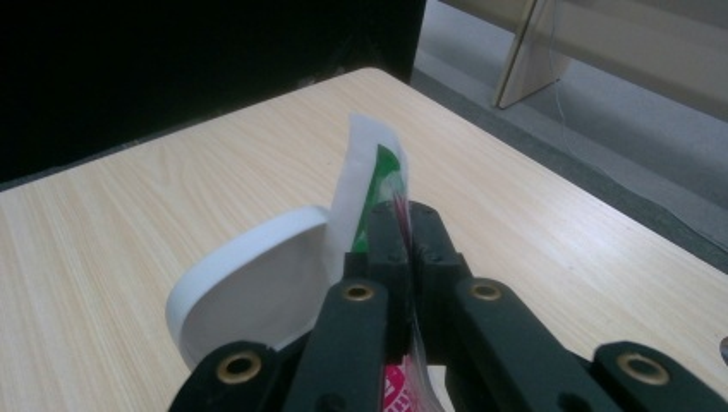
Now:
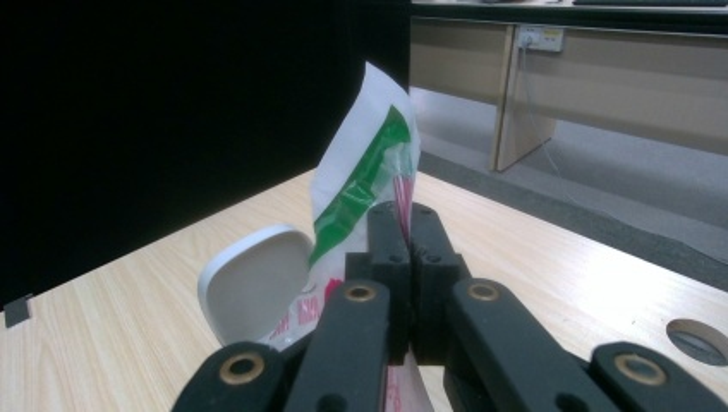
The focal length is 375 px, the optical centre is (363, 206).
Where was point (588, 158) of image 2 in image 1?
[593, 108]
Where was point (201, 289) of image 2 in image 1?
[170, 319]
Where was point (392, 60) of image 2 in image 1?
out of view
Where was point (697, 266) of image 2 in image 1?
[675, 235]
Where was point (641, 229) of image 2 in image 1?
[631, 190]
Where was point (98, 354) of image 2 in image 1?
[32, 302]
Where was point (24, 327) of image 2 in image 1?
out of view
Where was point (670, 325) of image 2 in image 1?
out of view
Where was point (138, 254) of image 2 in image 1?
[89, 169]
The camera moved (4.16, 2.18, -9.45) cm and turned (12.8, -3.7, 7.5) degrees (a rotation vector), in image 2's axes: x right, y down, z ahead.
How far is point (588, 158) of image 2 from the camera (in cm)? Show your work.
Same point in image 1: (593, 108)
Lens distortion: small
With the camera's turn undone = (593, 108) rotated by (-12.8, 3.7, -7.5) degrees = (608, 161)
Disparity in x = 608 − 588 = 20 px
Pixels from centre = 608 − 363 = 245 px
Depth = (focal length × move right − pixels from centre × move ahead) ÷ disparity = (375 × 4.16 − 245 × (-9.45)) ÷ 20 = (1560 − (-2315.25)) ÷ 20 = 3875.25 ÷ 20 = 193.8 cm
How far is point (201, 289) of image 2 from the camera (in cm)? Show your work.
Same point in image 1: (170, 319)
Lens distortion: small
With the camera's turn undone = (170, 319) rotated by (-12.8, 3.7, -7.5) degrees = (204, 439)
Disparity in y = 439 − 289 = 150 px
Pixels from centre = 439 − 206 = 233 px
Depth = (focal length × move down − pixels from centre × move ahead) ÷ disparity = (375 × 2.18 − 233 × (-9.45)) ÷ 150 = (817.5 − (-2201.85)) ÷ 150 = 3019.35 ÷ 150 = 20.1 cm
